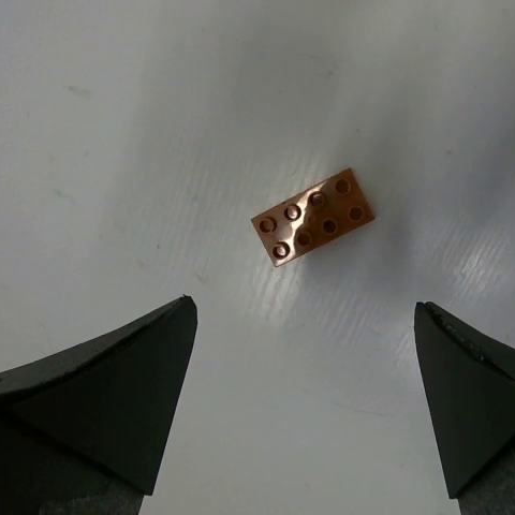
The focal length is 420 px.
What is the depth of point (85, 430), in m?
0.082
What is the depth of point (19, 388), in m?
0.072
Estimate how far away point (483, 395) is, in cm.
9.0
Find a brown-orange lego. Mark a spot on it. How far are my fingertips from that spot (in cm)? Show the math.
Where the fingertips would meet: pixel (303, 310), depth: about 14.9 cm
Brown-orange lego: pixel (333, 208), depth: about 23.2 cm
Forward = object depth - fingertip depth = 23.2 - 14.9 = 8.3 cm
Right of the fingertips: about 1.3 cm
Down from the fingertips: about -4.6 cm
Straight-line distance = sqrt(forward^2 + right^2 + down^2) = sqrt(8.3^2 + 1.3^2 + (-4.6)^2) = 9.6 cm
